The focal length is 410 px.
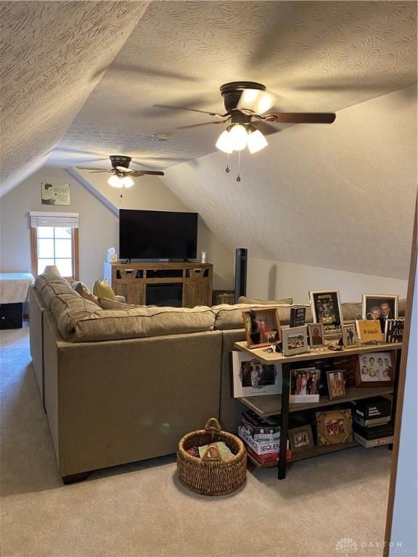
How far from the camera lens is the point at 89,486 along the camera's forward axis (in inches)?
91.9

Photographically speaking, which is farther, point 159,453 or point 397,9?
point 159,453

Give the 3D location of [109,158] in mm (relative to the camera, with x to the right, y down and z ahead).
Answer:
(-1266, -1536, 5227)

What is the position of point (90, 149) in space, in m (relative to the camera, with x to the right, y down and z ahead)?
(-1.41, -1.54, 4.88)

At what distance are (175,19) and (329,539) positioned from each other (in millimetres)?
2539

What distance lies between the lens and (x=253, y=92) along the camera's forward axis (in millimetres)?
2658

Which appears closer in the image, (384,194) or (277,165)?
(384,194)

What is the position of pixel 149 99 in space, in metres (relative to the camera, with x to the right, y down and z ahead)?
(-0.43, -1.31, 3.00)

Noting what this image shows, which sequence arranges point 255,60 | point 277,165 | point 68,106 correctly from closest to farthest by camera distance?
1. point 255,60
2. point 68,106
3. point 277,165

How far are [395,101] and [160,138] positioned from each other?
230 centimetres

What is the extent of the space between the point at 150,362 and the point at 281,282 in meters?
4.00

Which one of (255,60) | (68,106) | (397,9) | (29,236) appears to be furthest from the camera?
(29,236)

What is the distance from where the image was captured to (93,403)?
235 cm

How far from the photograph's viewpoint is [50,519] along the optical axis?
6.72 feet

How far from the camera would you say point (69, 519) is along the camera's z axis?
2.05 meters

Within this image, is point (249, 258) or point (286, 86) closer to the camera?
point (286, 86)

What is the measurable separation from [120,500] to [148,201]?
209 inches

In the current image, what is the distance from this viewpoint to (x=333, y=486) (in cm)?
239

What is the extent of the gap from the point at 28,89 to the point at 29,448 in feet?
7.27

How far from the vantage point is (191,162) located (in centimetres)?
543

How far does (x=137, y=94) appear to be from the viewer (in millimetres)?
2898

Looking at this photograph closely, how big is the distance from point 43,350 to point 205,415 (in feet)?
4.38

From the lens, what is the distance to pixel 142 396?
8.09ft
